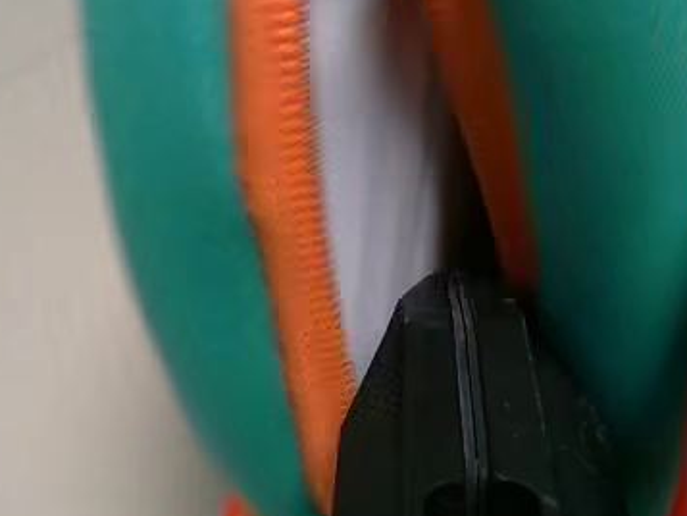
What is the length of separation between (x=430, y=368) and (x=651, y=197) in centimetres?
3.2

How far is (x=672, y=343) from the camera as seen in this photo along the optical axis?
8.9cm

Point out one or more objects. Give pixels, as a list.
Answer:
- white pencil case [374,133]

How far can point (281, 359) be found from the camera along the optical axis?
0.291 ft

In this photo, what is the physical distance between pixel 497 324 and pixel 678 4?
0.142ft

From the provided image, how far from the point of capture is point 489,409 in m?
0.083

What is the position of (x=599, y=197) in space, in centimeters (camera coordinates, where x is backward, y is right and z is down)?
(-8.3, 2.9, -0.7)

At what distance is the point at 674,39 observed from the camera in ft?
0.242

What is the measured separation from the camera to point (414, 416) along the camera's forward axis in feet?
0.273

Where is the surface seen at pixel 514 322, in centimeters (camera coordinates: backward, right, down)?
(-9.7, 2.2, 0.8)

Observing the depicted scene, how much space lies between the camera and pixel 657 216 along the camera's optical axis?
8.2 centimetres

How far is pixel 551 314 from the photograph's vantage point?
95 millimetres

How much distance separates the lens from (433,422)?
82 mm
